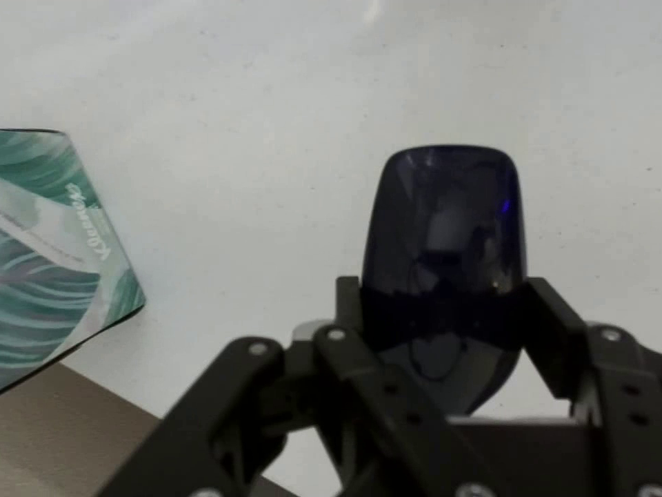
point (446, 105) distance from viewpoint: 26.3 centimeters
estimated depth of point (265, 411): 11.2 centimeters
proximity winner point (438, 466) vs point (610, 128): Point (438, 466)
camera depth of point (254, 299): 31.0 centimeters
